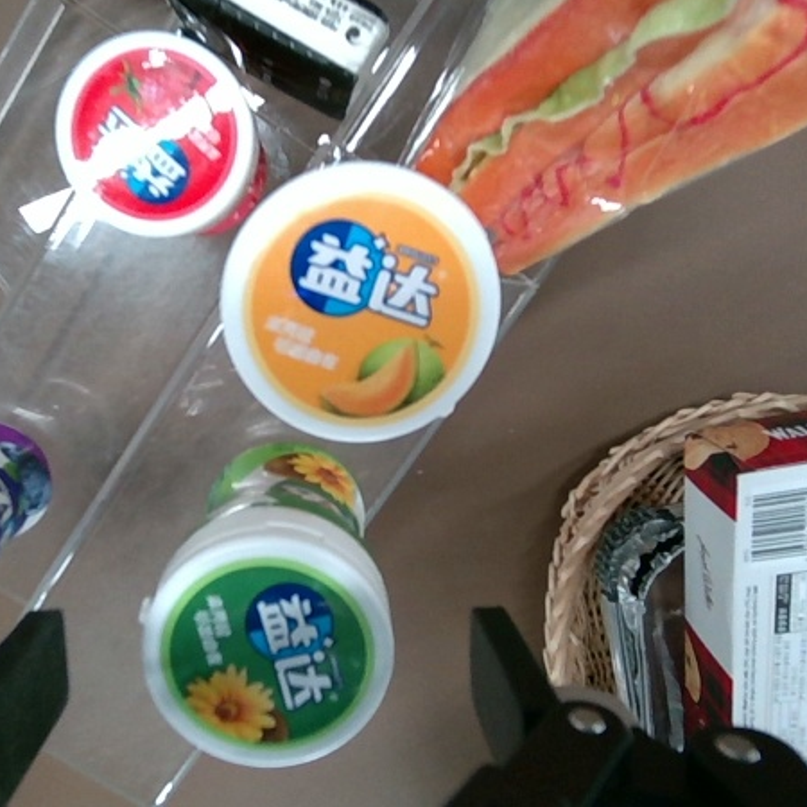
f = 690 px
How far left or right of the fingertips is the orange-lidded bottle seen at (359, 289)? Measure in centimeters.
1.8 to the right

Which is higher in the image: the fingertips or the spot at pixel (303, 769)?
the fingertips

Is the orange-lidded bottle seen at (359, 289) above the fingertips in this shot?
yes

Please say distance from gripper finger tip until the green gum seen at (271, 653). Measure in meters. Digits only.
0.010

